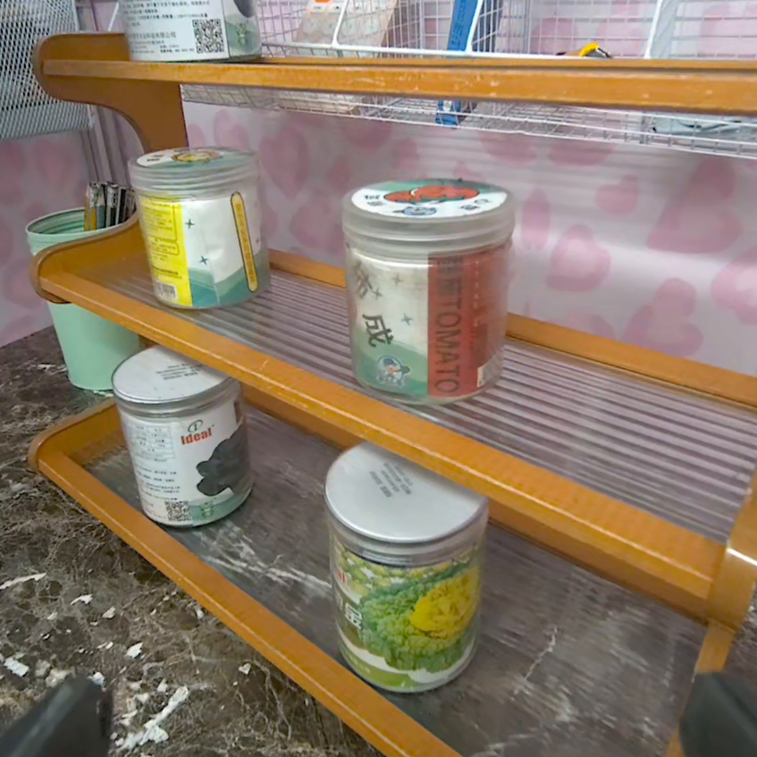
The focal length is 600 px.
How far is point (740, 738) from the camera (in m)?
0.079
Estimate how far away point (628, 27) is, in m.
0.489
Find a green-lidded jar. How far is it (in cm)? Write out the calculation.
Pixel: (199, 202)
Endpoints: (143, 234), (261, 220)
Size in the image = √((261 − 143)² + (234 − 220)²) = 119 px
Actual size ≈ 7.7 cm
Depth = focal length × actual size ÷ size in the image = 600 × 7.7 ÷ 119 = 38.8 cm
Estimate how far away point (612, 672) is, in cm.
34.6
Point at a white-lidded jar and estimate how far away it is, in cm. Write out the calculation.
Pixel: (181, 403)
Endpoints: (127, 447), (244, 419)
Size in the image = √((244 − 127)² + (447 − 419)²) = 120 px
Actual size ≈ 7.9 cm
Depth = focal length × actual size ÷ size in the image = 600 × 7.9 ÷ 120 = 39.5 cm
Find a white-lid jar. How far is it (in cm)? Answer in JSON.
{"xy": [425, 231], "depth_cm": 26.0}
